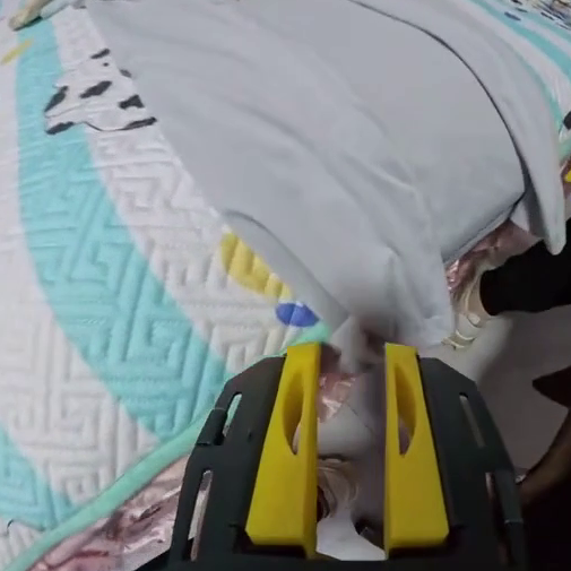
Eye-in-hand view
Camera-to-light gray shirt at (317, 122) range? (in centimeters)

21.6 cm or so.

Relative to the camera, is pixel (465, 472) farther off than pixel (96, 238)?

no

Depth-wise, how much farther is pixel (404, 299) than pixel (119, 308)? (in centimeters)

It's 3.6 cm farther away.

